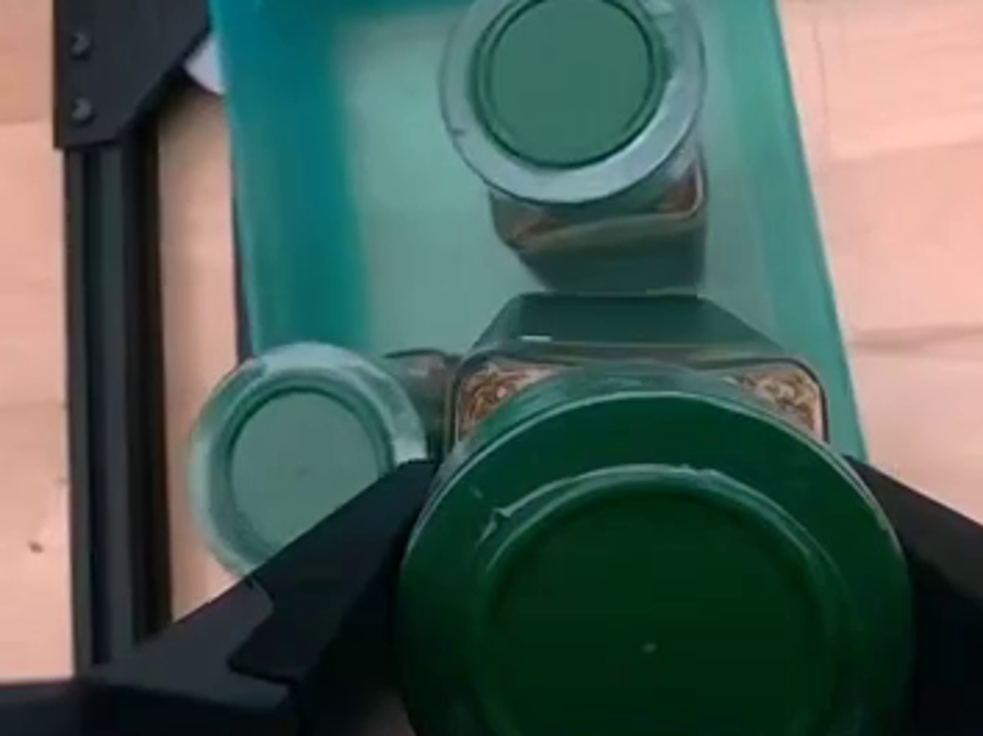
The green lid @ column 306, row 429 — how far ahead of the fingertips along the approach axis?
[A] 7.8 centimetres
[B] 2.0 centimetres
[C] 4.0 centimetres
C
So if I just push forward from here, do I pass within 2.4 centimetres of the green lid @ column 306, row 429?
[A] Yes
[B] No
B
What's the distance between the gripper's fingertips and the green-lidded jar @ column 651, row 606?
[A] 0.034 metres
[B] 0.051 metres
A
